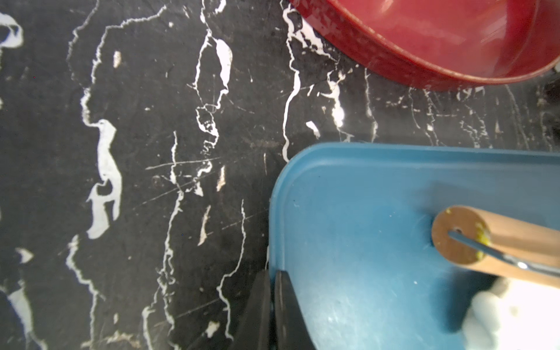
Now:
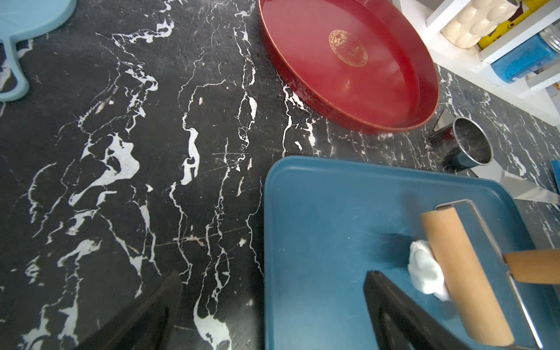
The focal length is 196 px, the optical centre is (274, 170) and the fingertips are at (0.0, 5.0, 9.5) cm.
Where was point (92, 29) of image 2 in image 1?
out of view
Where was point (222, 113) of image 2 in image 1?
[162, 80]
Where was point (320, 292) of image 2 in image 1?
out of view
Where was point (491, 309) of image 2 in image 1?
out of view
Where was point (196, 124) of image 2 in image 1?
[110, 112]
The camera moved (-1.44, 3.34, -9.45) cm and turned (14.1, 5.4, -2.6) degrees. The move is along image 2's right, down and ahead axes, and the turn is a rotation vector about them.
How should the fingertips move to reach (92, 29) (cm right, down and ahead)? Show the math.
In image 1: out of view, so can't triangulate
Depth ≈ 18.6 cm
Right of the camera ≈ -17.3 cm
Down from the camera ≈ -12.6 cm
Offset = (right, down, depth) - fingertips = (-17.3, -12.6, 18.6) - (0.0, 5.0, 9.5) = (-17.3, -17.6, 9.1) cm
If I closed now, would that point be between the fingertips? no
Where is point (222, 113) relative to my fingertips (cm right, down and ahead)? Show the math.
In image 1: (162, 80)
Lens distortion: small
With the camera's turn undone = (162, 80) rotated by (-14.1, -5.4, 2.6) degrees = (150, 125)
Parallax in x = 150 - 222 = -72 px
Pixels from centre = 150 - 274 = -124 px
Depth = (focal length * move right - pixels from centre * move ahead) / parallax = (196 * (-1.44) - (-124) * (-9.45)) / (-72) = (-282.24 - 1171.8) / (-72) = -1454.04 / (-72) = 20.2 cm
Right of the camera ≈ -5.3 cm
Down from the camera ≈ -5.6 cm
Offset = (right, down, depth) - fingertips = (-5.3, -5.6, 20.2) - (0.0, 5.0, 9.5) = (-5.3, -10.6, 10.7) cm
If I closed now, would that point be between the fingertips? no
